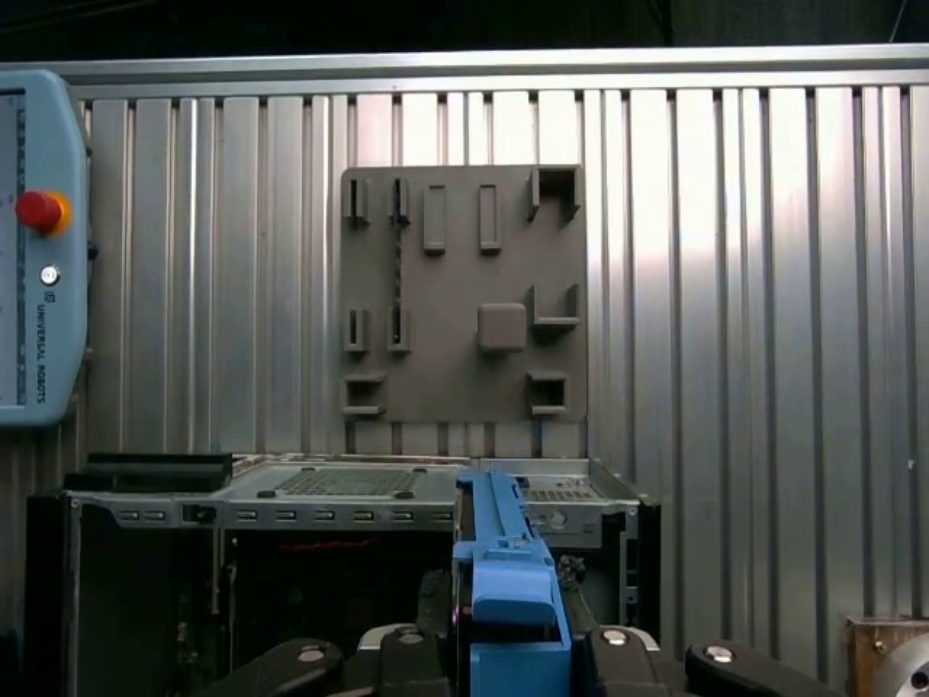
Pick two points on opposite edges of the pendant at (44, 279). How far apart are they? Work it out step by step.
Actual size ≈ 28.9 cm
Opposite edges: (44, 70), (44, 426)
Apparent size = 426 - 70 = 356 px
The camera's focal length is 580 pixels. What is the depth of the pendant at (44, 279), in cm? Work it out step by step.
Depth = focal length * actual size / apparent size = 580 * 28.9 / 356 = 47.1 cm
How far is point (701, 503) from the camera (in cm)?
47.9
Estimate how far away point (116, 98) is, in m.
0.501
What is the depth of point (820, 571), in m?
0.474
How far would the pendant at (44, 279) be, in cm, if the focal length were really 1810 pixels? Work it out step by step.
Depth = focal length * actual size / apparent size = 1810 * 28.9 / 356 = 146.9 cm
